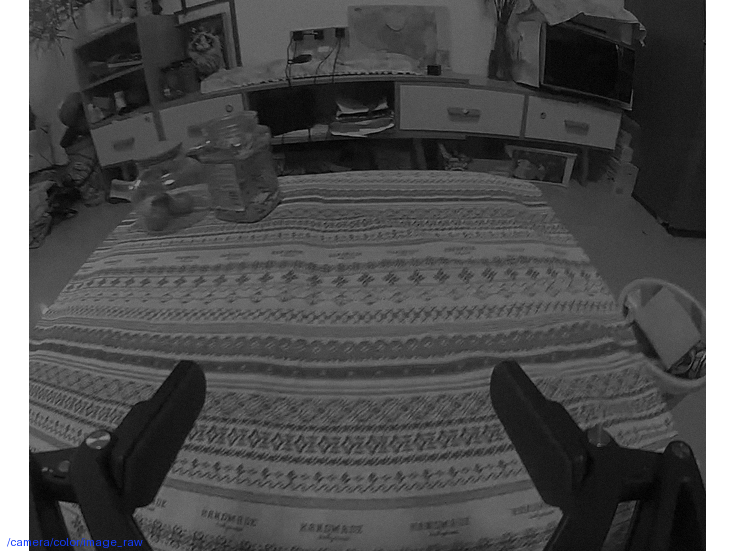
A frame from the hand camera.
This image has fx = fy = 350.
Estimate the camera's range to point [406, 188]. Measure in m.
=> 0.548 m
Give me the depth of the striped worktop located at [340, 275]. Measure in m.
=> 0.389 m
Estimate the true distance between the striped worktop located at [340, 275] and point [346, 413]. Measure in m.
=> 0.173 m
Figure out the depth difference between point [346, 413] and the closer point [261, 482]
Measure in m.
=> 0.050 m
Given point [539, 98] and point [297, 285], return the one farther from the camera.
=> Point [539, 98]
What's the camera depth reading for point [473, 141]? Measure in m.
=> 1.225 m
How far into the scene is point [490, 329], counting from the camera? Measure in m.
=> 0.320 m
